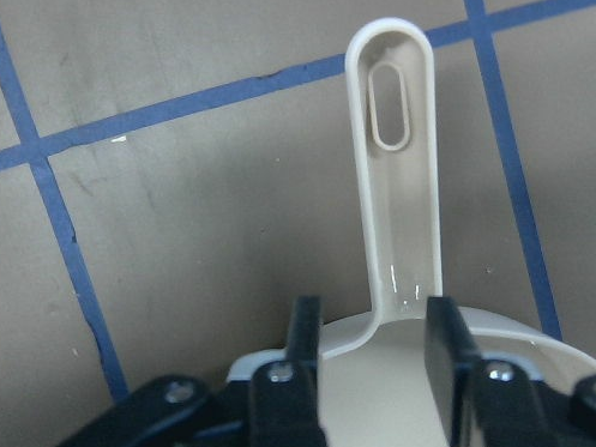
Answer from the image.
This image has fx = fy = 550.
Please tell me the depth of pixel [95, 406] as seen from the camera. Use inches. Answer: about 12.1 in
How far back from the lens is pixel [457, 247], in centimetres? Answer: about 28.9 cm
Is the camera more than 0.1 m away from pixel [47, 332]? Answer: yes
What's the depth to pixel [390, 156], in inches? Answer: about 8.5 in
